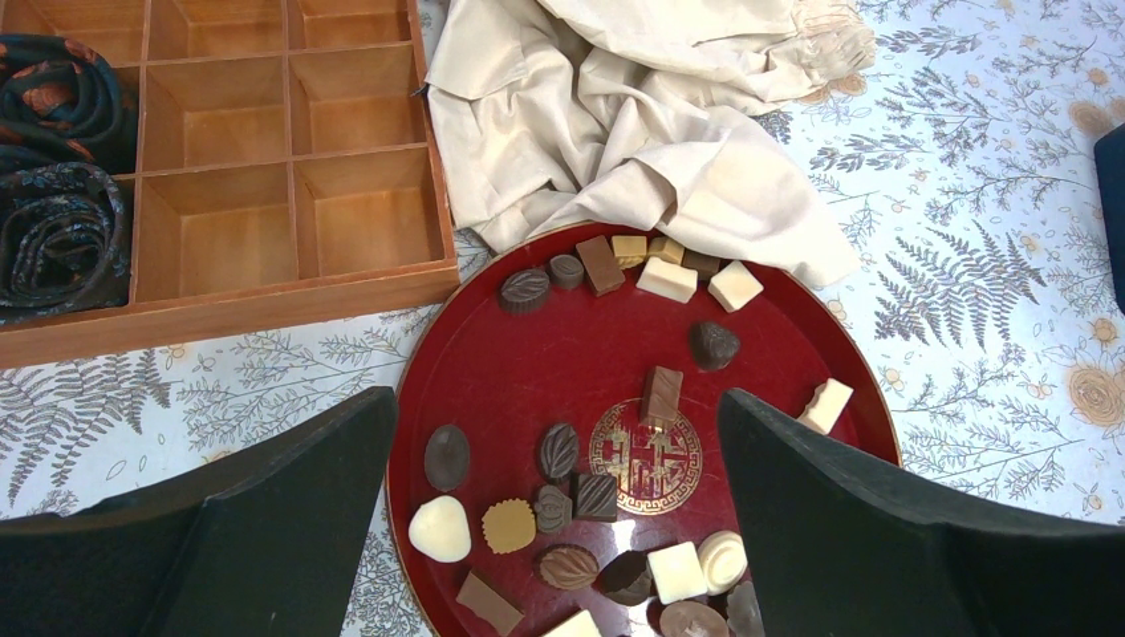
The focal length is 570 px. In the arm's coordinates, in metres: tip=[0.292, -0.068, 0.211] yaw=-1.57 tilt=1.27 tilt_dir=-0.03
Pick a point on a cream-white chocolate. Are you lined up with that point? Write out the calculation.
Cream-white chocolate: at (721, 550)
Where the gripper would land if lowered straight down: (528, 486)
Offset right in the picture ≈ 0.108 m
Offset up in the picture ≈ -0.035 m
Picture right, in the arm's axes = (cos(yaw), sin(yaw)) = (cos(-1.57), sin(-1.57)) = (0.001, -1.000)
Picture up, in the arm's axes = (-sin(yaw), cos(yaw)) = (1.000, 0.001)
Move = offset right × picture right + offset up × picture up = 0.108 × (0.001, -1.000) + (-0.035) × (1.000, 0.001) = (-0.035, -0.108) m
Goal = tip + move = (0.292, -0.068) + (-0.035, -0.108) = (0.257, -0.176) m
Distance to move = √((-0.035)² + (-0.108)²) = 0.114 m
Lined up (within 0.02 m)? 0.114 ≥ 0.02, so no
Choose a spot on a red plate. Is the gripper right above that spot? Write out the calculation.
Red plate: at (510, 374)
Where the gripper would land if lowered straight down: (528, 486)
Offset right in the picture ≈ -0.013 m
Offset up in the picture ≈ 0.066 m
Picture right, in the arm's axes = (cos(yaw), sin(yaw)) = (cos(-1.57), sin(-1.57)) = (0.001, -1.000)
Picture up, in the arm's axes = (-sin(yaw), cos(yaw)) = (1.000, 0.001)
Move = offset right × picture right + offset up × picture up = -0.013 × (0.001, -1.000) + 0.066 × (1.000, 0.001) = (0.066, 0.013) m
Goal = tip + move = (0.292, -0.068) + (0.066, 0.013) = (0.358, -0.055) m
Distance to move = √(0.066² + 0.013²) = 0.067 m
Lined up (within 0.02 m)? 0.067 ≥ 0.02, so no
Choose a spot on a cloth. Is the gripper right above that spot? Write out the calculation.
Cloth: at (68, 109)
Where the gripper would land if lowered straight down: (528, 486)
Offset right in the picture ≈ -0.265 m
Offset up in the picture ≈ 0.193 m
Picture right, in the arm's axes = (cos(yaw), sin(yaw)) = (cos(-1.57), sin(-1.57)) = (0.001, -1.000)
Picture up, in the arm's axes = (-sin(yaw), cos(yaw)) = (1.000, 0.001)
Move = offset right × picture right + offset up × picture up = -0.265 × (0.001, -1.000) + 0.193 × (1.000, 0.001) = (0.193, 0.265) m
Goal = tip + move = (0.292, -0.068) + (0.193, 0.265) = (0.485, 0.197) m
Distance to move = √(0.193² + 0.265²) = 0.328 m
Lined up (within 0.02 m)? 0.328 ≥ 0.02, so no
